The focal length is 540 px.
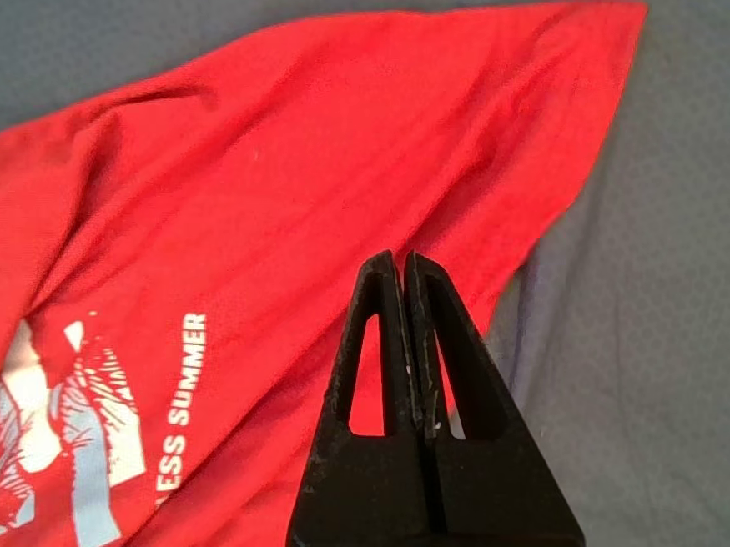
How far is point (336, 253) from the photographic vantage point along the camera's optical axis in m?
0.28

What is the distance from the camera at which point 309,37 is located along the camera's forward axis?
0.28 meters

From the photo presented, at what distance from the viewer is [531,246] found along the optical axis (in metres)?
0.28

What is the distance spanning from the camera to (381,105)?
0.28 m

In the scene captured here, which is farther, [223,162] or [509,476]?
[223,162]

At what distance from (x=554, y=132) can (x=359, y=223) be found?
0.11 meters

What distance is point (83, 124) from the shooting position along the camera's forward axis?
28.6 cm

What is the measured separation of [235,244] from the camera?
286mm

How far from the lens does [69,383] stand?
293 millimetres

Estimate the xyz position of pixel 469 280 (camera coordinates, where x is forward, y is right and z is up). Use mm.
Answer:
(276, 53, -4)

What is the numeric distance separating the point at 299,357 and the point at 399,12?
0.609 feet

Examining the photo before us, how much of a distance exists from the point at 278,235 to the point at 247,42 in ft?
0.33

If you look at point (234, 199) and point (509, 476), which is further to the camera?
point (234, 199)

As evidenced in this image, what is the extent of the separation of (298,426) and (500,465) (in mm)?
216

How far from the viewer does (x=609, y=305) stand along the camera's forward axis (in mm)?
284

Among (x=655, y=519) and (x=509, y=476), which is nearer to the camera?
(x=509, y=476)

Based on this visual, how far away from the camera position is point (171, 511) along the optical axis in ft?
0.94

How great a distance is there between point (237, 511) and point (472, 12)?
290mm

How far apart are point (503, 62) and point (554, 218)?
85 mm

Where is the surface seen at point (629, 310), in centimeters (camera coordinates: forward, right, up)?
(28.4, 13.9, -2.0)

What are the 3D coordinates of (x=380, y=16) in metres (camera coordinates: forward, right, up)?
(0.274, 0.008, 0.131)
